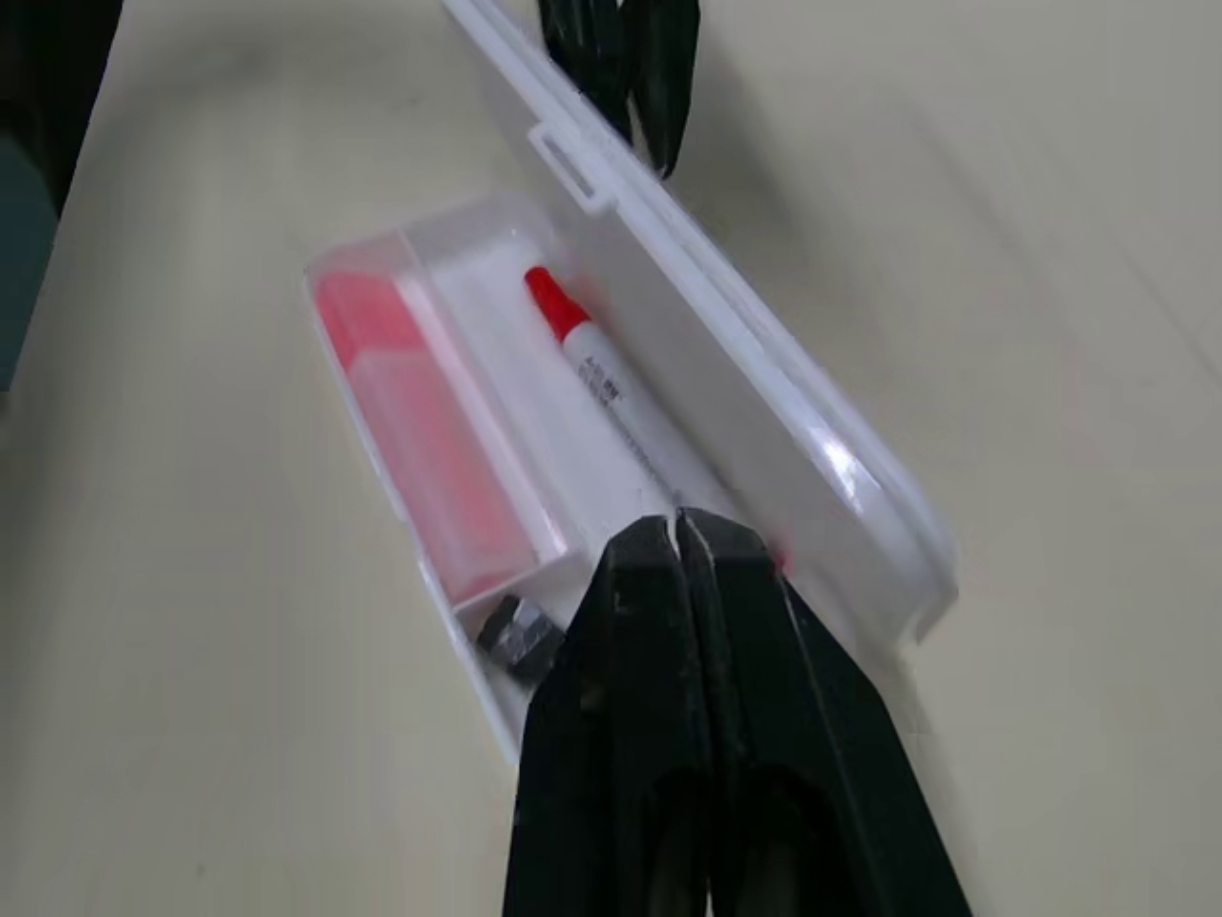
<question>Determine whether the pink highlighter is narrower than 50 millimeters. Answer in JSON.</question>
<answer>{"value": true}</answer>
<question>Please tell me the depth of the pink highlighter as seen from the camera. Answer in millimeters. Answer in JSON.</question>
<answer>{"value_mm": 210}</answer>
